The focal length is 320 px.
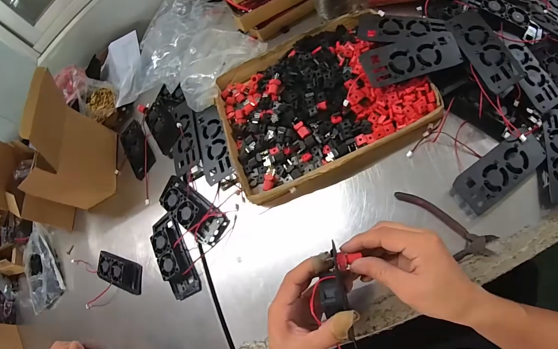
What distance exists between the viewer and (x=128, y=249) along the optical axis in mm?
543

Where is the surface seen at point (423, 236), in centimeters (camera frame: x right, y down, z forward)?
(12.1, 5.3, 24.2)

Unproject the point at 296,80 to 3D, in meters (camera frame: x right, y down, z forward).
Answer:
(0.023, -0.142, 0.463)

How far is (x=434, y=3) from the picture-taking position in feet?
1.472

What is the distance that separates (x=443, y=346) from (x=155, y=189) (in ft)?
1.953

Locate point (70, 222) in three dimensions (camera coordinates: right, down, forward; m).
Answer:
(-0.527, 0.107, 0.649)

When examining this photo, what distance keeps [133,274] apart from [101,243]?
13.1 cm

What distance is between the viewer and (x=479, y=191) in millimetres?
340

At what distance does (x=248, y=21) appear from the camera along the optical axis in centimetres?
53.2

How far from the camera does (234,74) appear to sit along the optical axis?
1.770 feet

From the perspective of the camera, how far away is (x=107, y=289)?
536mm

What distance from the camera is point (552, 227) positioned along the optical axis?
0.968 ft

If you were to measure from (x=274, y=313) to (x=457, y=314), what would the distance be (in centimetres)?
17.8

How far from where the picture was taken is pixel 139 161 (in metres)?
0.573

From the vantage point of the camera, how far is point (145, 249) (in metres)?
0.527
